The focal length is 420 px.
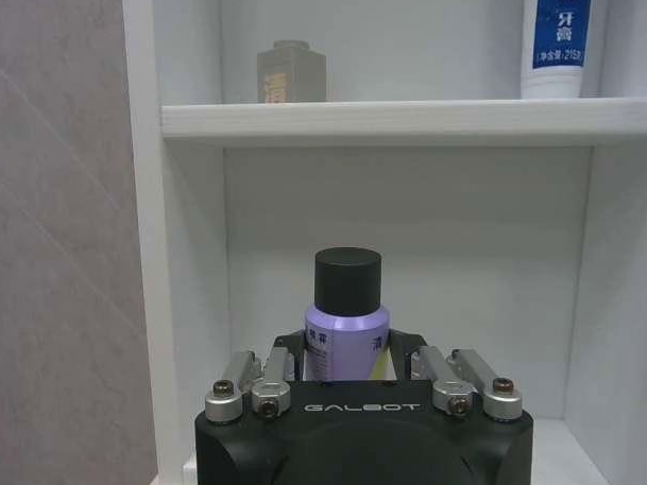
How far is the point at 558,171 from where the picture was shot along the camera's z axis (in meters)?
0.292

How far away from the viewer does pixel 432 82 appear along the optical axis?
0.296 meters

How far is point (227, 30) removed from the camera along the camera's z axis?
1.022 feet

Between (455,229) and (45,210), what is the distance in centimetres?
35.4

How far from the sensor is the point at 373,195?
317 millimetres

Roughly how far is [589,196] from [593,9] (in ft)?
0.398

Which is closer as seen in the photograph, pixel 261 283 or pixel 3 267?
pixel 261 283

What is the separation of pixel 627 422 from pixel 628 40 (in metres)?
0.218

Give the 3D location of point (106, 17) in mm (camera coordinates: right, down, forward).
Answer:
(-173, -180, 334)

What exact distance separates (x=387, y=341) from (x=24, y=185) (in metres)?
0.357

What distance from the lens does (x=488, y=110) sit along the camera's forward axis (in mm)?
204

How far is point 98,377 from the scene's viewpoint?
39.1 cm

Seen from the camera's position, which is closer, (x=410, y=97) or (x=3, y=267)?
(x=410, y=97)

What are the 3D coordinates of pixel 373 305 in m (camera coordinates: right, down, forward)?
(0.024, 0.031, 0.202)

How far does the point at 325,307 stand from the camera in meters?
0.201

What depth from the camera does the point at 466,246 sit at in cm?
31.1

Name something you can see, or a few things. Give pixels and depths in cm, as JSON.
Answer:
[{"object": "small beige jar", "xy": [291, 70], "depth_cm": 25.1}, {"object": "blue-and-white tube", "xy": [558, 40], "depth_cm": 23.6}, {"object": "purple bottle", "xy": [347, 326], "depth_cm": 19.5}]

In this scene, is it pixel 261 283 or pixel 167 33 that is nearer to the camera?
pixel 167 33
